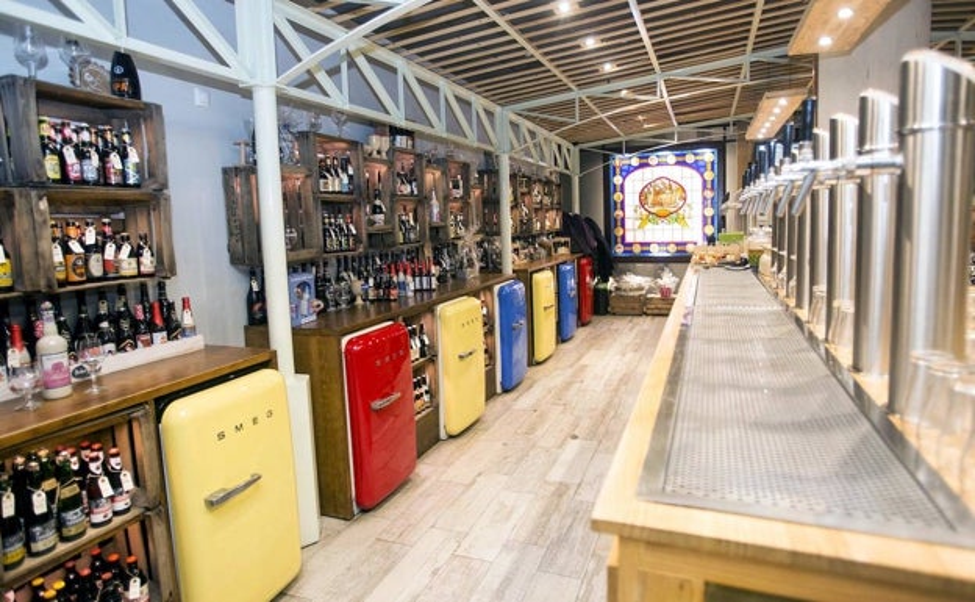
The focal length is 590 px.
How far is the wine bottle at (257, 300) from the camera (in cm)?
335.5
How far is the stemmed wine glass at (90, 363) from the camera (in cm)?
232.4
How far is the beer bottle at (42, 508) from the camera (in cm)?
183.7
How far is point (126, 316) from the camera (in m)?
2.576
